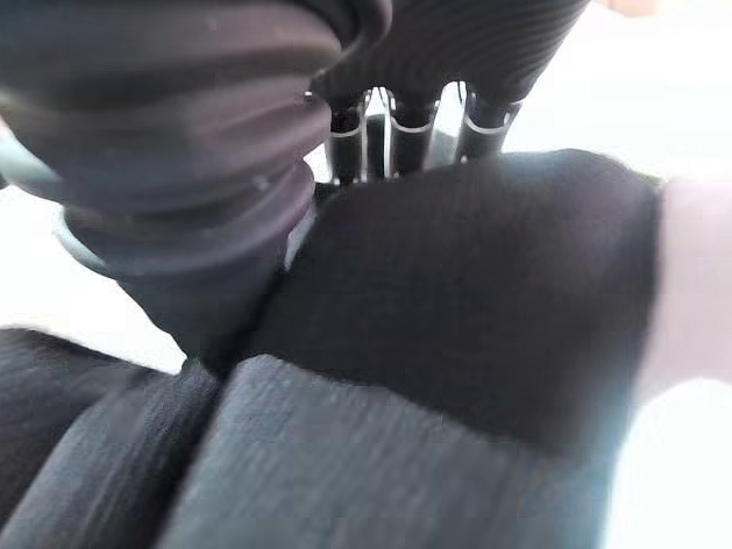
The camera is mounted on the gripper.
The camera sees the surface at (268, 428) at a depth of 6.2 centimetres.
Looking through the camera, the surface at (696, 396) is about 7.4 centimetres away.
From where the picture was taken, the surface at (592, 398) is about 6.5 centimetres away.
distance from the surface at (79, 487) to the surface at (696, 396) is roughly 11.7 centimetres
The segment joining the surface at (663, 393) and the surface at (592, 398) has a length of 1.9 centimetres.
The distance from the camera to the surface at (573, 313) is 7.3 centimetres.
In this image, the depth of the surface at (79, 487) is roughly 6.0 centimetres.
Seen from the camera, the surface at (326, 307) lies at a depth of 6.9 centimetres.
